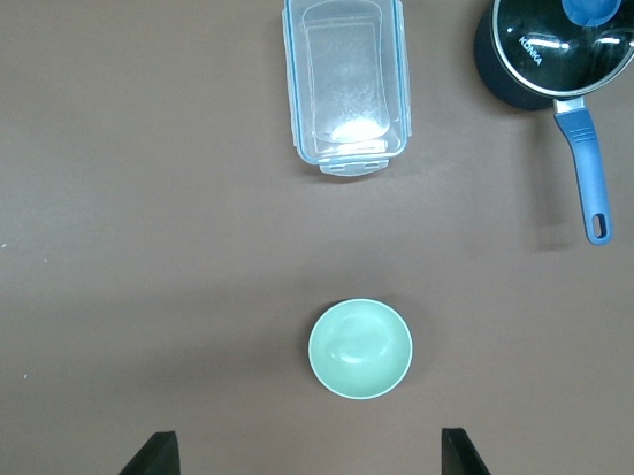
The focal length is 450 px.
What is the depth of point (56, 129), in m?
0.587
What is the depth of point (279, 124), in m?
0.587
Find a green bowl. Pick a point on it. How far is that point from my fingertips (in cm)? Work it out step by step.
Where the fingertips would meet: at (310, 437), depth ~ 16.4 cm
Green bowl: at (361, 349), depth ~ 62.2 cm
Ahead = object depth - fingertip depth = 62.2 - 16.4 = 45.8 cm
Right of the fingertips ~ 4.1 cm
Down from the fingertips ~ 4.3 cm
Straight-line distance = sqrt(ahead**2 + right**2 + down**2) = sqrt(45.8**2 + 4.1**2 + 4.3**2) = 46.2 cm
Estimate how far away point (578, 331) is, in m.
0.621
